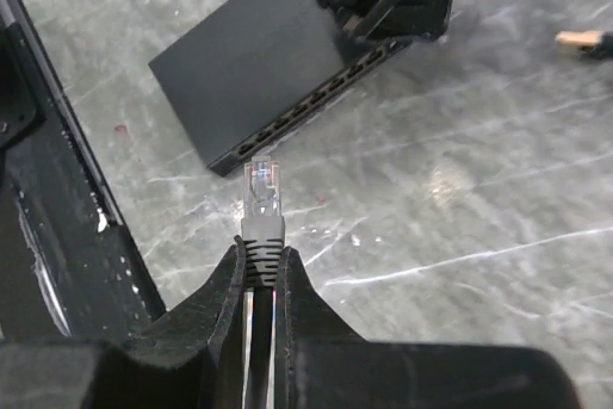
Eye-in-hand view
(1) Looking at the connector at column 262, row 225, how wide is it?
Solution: 1.3 cm
